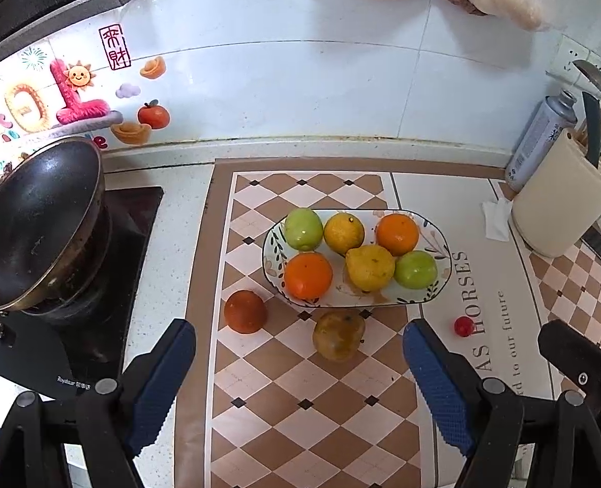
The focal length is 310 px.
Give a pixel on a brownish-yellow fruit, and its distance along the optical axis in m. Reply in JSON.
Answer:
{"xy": [339, 335], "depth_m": 0.341}

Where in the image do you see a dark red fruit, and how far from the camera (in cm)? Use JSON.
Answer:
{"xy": [245, 310], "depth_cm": 36.8}

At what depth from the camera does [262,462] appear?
31.1 cm

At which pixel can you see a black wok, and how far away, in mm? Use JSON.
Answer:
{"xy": [36, 232], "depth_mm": 407}

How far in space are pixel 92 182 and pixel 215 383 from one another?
34.6 centimetres

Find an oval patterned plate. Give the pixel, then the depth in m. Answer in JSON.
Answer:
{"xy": [444, 257], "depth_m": 0.437}

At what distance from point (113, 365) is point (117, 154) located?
408 millimetres

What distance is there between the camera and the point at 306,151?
22.00 inches

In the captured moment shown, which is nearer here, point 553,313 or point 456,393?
point 456,393

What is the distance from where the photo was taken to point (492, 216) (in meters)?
0.489

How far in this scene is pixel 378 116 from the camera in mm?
505

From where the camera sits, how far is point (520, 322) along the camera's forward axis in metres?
0.401

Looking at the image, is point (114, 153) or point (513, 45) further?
point (114, 153)

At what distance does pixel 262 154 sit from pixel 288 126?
0.075m

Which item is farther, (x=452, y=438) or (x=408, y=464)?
(x=408, y=464)

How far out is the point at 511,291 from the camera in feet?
1.411

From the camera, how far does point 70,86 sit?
15.29 inches

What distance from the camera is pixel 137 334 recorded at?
39.4 cm

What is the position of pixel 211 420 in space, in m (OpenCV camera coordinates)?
(-0.112, 0.223, 0.338)

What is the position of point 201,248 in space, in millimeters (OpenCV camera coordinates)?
(-154, 8, 470)

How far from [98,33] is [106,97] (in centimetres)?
12.8
